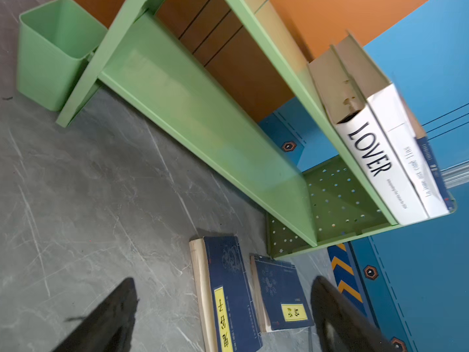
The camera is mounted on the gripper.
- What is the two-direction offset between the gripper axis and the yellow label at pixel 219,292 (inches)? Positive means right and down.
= -0.3, 9.8
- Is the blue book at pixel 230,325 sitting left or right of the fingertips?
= right
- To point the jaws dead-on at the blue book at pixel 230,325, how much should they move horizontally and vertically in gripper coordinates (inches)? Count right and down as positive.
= 0.4, 11.3
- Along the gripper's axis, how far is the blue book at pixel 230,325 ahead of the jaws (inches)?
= 5.7
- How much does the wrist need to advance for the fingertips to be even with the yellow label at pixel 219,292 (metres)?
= 0.173
